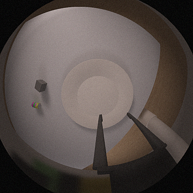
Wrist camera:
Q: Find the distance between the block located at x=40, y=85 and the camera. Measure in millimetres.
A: About 166mm.
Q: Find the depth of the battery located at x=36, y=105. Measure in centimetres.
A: About 19.3cm.
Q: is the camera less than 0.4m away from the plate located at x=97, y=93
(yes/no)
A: Yes.
